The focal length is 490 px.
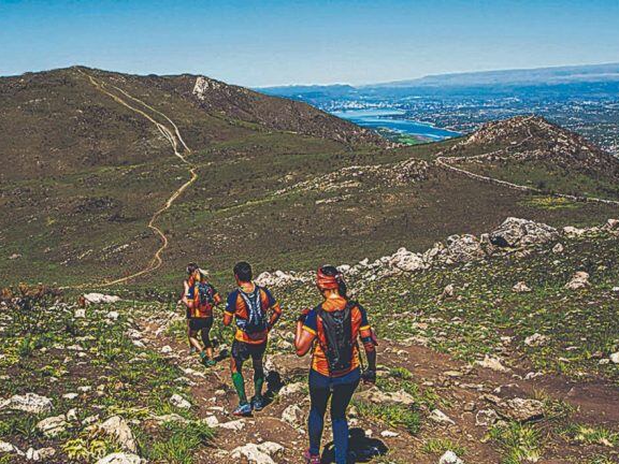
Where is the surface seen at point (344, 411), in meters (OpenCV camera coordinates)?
(0.55, 2.84, 7.70)

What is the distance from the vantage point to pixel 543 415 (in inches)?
393

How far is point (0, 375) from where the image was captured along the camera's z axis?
33.8ft

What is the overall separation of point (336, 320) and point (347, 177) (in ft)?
233

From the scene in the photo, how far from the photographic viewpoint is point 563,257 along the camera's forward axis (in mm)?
23406

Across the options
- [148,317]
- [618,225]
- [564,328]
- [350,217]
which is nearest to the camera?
[564,328]

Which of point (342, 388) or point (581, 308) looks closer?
point (342, 388)

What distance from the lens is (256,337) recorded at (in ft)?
32.1

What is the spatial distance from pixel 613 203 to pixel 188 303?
57417 millimetres

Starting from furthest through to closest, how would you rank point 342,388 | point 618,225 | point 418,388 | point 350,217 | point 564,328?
point 350,217
point 618,225
point 564,328
point 418,388
point 342,388

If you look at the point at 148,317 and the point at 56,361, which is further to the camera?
the point at 148,317

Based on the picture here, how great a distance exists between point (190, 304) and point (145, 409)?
4451 millimetres

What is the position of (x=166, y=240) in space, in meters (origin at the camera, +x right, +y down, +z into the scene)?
(-18.39, 1.04, 63.48)

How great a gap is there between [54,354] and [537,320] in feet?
49.4

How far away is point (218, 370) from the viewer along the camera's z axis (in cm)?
1329

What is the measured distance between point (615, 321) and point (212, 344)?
12628 mm

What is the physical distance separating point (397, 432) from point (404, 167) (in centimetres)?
6806

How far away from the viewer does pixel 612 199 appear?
5933 cm

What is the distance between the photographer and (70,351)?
13.1 m

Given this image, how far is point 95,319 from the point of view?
61.2 ft

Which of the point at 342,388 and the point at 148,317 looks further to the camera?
the point at 148,317

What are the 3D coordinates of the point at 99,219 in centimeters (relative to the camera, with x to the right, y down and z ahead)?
(-3351, -197, 7927)

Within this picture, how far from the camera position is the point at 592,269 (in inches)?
812
